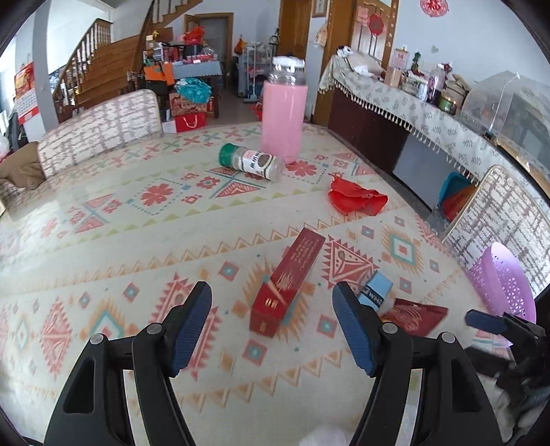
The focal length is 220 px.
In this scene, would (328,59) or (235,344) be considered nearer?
(235,344)

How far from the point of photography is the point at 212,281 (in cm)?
20.9

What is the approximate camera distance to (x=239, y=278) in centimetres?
21.4

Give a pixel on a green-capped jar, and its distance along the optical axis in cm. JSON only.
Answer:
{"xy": [251, 162], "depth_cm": 31.4}

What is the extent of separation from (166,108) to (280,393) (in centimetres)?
265.9

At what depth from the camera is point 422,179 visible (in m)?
1.394

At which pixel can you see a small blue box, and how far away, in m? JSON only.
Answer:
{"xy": [375, 293], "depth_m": 0.191}

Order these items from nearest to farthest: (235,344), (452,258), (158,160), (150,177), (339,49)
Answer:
1. (235,344)
2. (452,258)
3. (150,177)
4. (158,160)
5. (339,49)

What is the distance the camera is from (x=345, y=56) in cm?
113.9

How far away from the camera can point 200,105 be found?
6.649 ft

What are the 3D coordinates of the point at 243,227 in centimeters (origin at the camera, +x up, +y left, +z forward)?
(-0.6, 3.8, 26.4)

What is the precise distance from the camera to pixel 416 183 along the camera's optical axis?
145.9cm

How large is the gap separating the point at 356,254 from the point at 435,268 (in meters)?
0.130

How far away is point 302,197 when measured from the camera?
0.311 m

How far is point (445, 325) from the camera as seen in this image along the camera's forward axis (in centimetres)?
17.6

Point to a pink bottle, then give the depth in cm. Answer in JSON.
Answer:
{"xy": [282, 114], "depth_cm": 30.1}

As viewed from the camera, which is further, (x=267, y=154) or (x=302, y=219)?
(x=267, y=154)

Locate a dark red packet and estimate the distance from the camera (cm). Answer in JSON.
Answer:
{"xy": [413, 316], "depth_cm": 14.8}

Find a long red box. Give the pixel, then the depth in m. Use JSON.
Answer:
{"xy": [286, 282], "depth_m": 0.154}

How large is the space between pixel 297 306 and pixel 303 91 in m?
0.296

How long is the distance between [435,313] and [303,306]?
0.132 meters

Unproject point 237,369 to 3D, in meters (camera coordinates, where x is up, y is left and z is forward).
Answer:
(-0.124, 0.031, 0.150)

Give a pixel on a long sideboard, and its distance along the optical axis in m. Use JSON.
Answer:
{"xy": [413, 114], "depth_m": 0.829}
